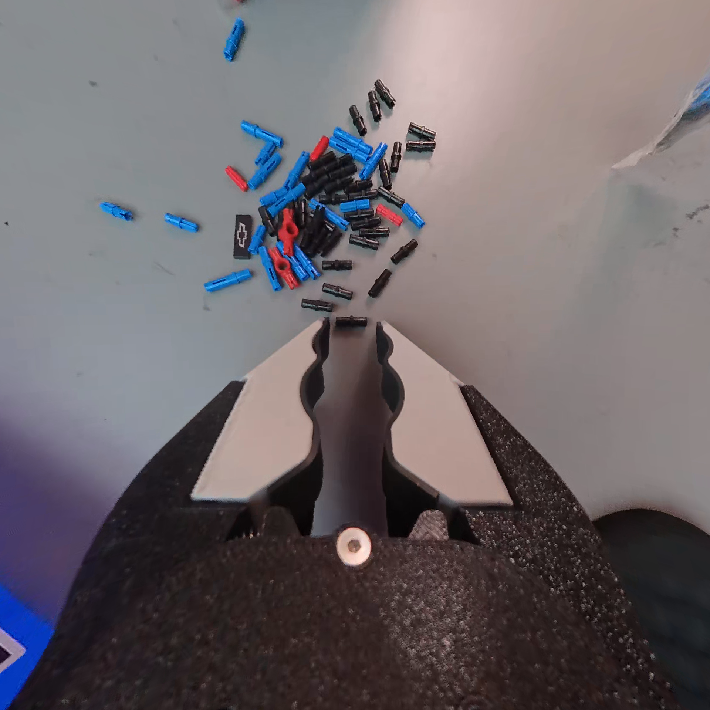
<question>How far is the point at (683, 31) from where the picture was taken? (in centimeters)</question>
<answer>18.8 cm</answer>
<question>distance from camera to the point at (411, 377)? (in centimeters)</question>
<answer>9.8 cm</answer>
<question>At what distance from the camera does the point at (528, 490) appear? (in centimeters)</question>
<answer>6.5 cm</answer>
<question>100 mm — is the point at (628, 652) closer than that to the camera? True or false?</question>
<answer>True</answer>
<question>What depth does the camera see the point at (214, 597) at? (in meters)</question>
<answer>0.045 m</answer>
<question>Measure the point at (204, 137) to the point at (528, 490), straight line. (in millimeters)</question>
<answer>220 mm</answer>
